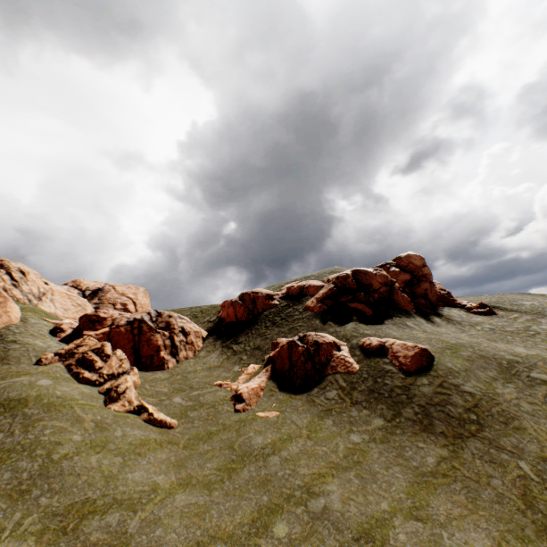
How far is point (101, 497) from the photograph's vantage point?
1170 centimetres

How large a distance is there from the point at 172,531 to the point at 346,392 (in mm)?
12630

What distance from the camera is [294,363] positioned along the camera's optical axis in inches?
904

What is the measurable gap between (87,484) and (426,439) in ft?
53.5

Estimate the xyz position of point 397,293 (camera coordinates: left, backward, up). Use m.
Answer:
(-13.54, -31.42, -2.26)

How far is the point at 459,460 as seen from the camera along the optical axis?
45.6 ft

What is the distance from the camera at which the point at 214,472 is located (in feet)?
46.1

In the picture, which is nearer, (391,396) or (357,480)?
(357,480)

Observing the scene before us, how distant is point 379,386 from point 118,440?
1593 centimetres

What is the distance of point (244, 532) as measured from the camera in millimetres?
11048

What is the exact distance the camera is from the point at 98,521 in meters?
10.8

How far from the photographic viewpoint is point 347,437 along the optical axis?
16.2 meters

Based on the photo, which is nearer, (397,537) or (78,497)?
(397,537)

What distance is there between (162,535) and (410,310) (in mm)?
28610

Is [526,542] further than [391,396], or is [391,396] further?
[391,396]

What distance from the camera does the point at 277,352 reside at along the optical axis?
24755 mm

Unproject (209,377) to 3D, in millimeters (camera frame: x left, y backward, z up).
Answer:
(5633, -25067, -9178)

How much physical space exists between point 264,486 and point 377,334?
51.7ft

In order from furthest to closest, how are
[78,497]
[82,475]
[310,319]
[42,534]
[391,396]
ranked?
[310,319] > [391,396] > [82,475] > [78,497] > [42,534]

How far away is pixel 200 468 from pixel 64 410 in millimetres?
8085

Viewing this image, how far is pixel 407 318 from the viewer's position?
29631mm

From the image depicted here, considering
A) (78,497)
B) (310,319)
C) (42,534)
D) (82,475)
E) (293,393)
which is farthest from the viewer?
(310,319)

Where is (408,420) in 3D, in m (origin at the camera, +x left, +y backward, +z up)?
(-7.72, -16.58, -8.50)
